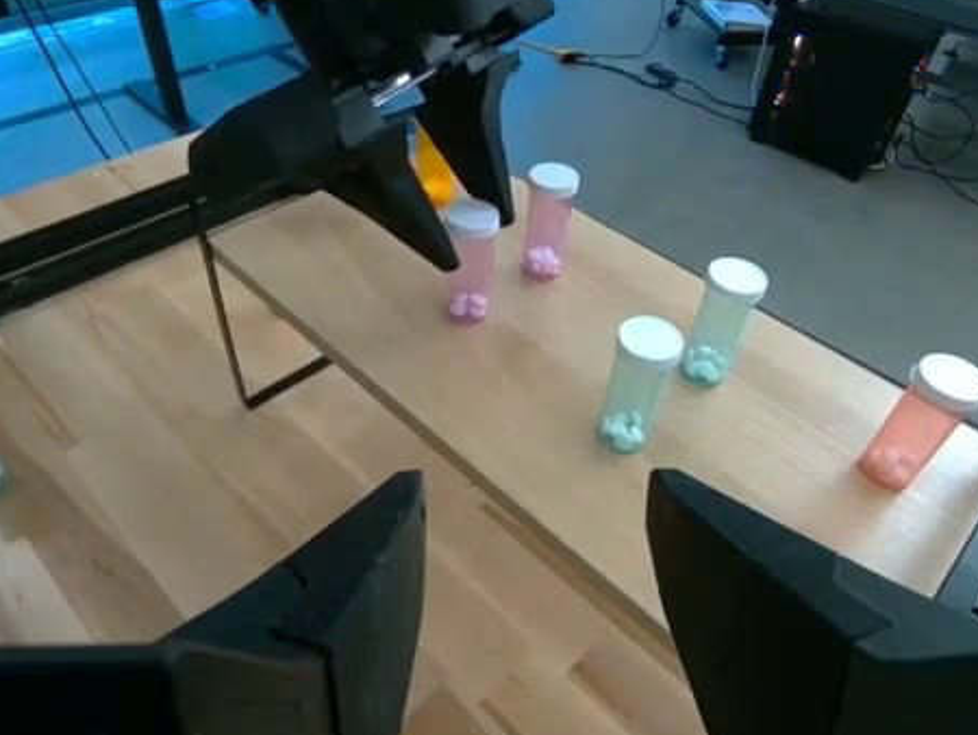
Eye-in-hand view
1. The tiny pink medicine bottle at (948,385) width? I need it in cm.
2.4 centimetres
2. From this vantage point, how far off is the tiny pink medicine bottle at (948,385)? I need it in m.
0.275 metres
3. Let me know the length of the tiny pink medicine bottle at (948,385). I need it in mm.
65 millimetres
